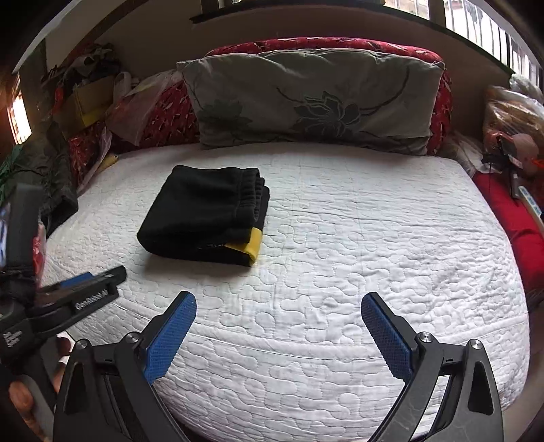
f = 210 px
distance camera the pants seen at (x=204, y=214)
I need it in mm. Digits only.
239
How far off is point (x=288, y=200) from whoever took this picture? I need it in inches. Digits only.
12.9
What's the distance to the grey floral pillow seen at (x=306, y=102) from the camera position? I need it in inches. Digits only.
16.0
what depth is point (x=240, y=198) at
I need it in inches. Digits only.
10.0
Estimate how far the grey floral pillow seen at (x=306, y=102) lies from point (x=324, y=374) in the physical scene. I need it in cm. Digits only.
50.0
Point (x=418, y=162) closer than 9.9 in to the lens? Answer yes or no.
No.
